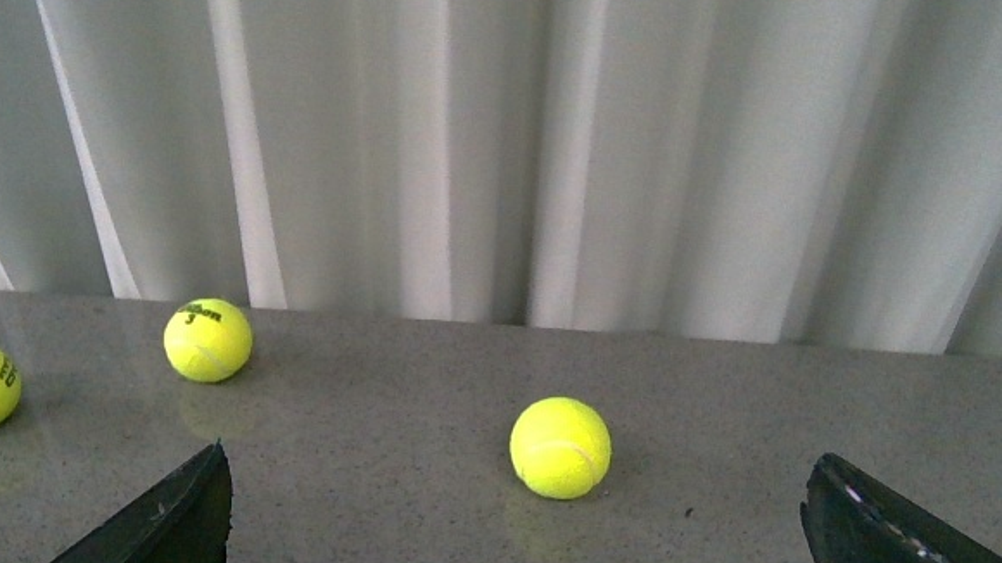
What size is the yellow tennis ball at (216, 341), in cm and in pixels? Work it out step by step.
True size ≈ 6.7 cm
Edges: (164, 341), (251, 341)
Apparent size = 251 - 164 = 87 px
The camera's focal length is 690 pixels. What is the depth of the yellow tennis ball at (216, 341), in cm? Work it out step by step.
Distance = focal length · true size / apparent size = 690 · 6.7 / 87 = 53.1 cm
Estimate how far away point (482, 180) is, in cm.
60.6
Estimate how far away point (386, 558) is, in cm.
42.5
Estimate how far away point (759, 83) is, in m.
0.551
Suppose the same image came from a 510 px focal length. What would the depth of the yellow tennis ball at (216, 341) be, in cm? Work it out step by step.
Distance = focal length · true size / apparent size = 510 · 6.7 / 87 = 39.3 cm
